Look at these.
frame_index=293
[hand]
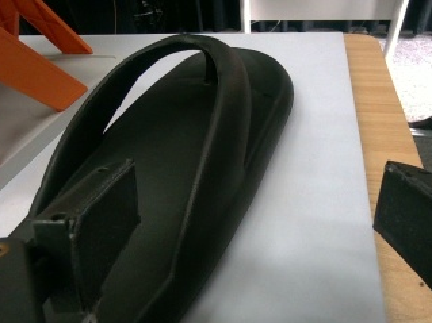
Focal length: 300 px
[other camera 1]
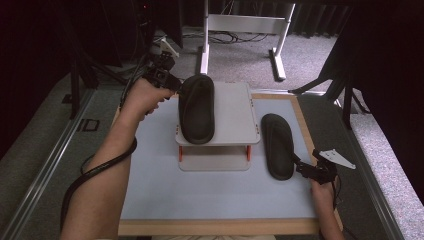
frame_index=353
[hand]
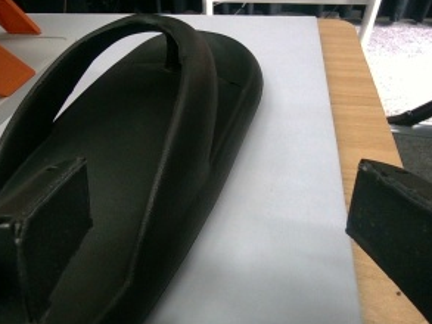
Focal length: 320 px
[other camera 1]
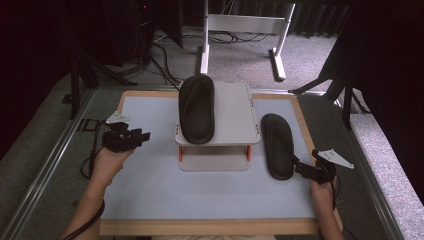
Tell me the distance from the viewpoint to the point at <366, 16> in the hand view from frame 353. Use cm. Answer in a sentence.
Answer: The point at <366, 16> in the hand view from frame 353 appears at a camera distance of 143.0 centimeters.
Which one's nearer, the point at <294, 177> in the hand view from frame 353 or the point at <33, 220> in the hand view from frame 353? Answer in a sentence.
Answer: Of the point at <294, 177> in the hand view from frame 353 and the point at <33, 220> in the hand view from frame 353, the lower depth value goes to the point at <33, 220> in the hand view from frame 353.
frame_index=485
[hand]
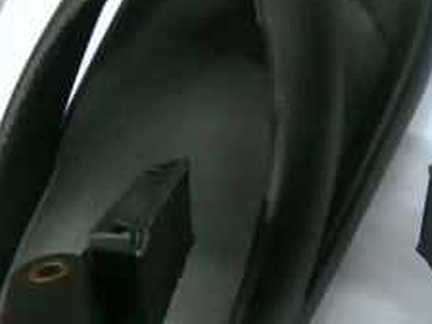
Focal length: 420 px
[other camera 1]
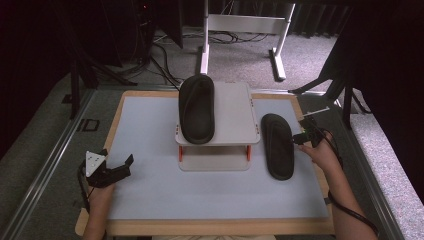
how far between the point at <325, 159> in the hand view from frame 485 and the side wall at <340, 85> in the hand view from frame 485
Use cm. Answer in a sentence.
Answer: The direct distance between the point at <325, 159> in the hand view from frame 485 and the side wall at <340, 85> in the hand view from frame 485 works out to 2.1 centimeters.
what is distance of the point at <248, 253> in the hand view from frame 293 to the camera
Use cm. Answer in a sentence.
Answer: Along the camera's viewing axis, the point at <248, 253> in the hand view from frame 293 is 14.7 centimeters out.
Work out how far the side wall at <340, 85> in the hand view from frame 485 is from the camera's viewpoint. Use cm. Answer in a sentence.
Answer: The side wall at <340, 85> in the hand view from frame 485 has a depth from the camera of 10.9 centimeters.
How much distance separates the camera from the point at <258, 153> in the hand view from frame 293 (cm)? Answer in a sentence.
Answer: The depth of the point at <258, 153> in the hand view from frame 293 is 16.2 centimeters.
